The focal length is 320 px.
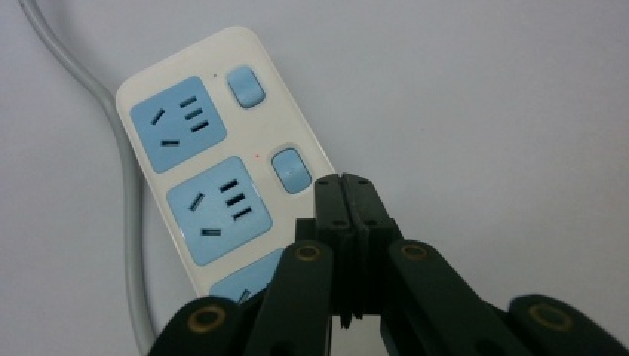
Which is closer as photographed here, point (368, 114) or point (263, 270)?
point (263, 270)

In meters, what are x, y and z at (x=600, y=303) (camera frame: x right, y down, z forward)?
(0.126, 0.055, 0.142)

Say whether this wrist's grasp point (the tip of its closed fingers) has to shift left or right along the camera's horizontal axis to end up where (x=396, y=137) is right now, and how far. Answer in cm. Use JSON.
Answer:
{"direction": "right", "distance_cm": 3.1}

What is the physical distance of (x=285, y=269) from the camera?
0.066 m

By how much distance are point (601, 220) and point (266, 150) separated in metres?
0.157

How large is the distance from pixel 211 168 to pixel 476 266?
0.413 feet

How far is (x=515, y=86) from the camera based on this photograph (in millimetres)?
164

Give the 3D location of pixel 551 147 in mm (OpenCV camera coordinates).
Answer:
(116, -15, 156)

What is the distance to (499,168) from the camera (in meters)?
0.155

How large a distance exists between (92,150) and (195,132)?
0.073 meters

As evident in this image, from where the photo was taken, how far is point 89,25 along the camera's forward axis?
184 millimetres

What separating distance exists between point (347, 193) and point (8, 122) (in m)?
0.195

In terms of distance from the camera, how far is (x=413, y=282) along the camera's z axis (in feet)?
0.202

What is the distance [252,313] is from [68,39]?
0.675ft

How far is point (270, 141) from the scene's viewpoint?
13.3 centimetres

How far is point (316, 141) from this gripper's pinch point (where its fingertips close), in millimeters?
31

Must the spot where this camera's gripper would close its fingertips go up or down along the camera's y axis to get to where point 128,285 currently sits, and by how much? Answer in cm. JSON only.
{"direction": "down", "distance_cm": 4.2}

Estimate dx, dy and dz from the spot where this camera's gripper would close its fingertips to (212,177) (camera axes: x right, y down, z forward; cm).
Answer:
(-5.1, -0.8, 1.8)

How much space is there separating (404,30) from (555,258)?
135 mm

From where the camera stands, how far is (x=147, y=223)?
0.157m

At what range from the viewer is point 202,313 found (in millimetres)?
57

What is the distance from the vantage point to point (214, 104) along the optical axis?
0.453 ft

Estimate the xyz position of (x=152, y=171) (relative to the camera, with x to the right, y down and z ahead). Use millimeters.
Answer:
(-68, -3, 133)

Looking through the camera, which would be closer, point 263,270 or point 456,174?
point 263,270

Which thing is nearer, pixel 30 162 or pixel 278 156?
pixel 278 156
